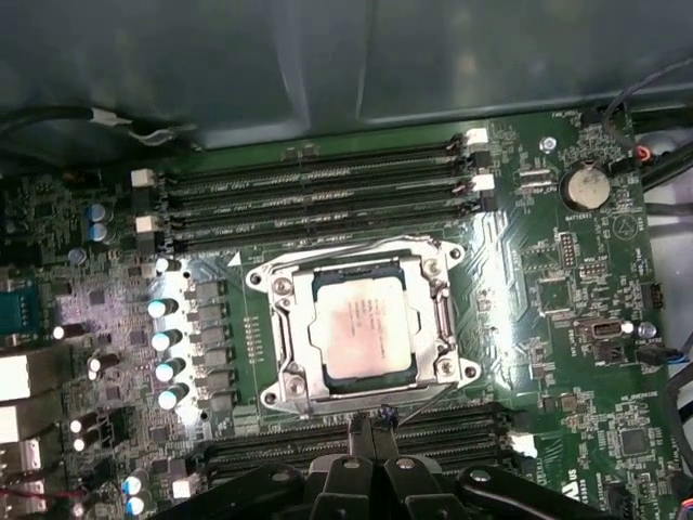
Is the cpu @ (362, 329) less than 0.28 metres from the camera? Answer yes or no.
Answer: yes
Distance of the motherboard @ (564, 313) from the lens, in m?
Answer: It's roughly 0.207 metres from the lens.
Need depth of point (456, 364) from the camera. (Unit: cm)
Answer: Approximately 20.0 centimetres.
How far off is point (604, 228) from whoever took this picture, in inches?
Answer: Its depth is about 8.2 inches.
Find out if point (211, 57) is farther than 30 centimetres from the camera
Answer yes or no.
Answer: no
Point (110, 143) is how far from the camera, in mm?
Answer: It's about 183 millimetres away.
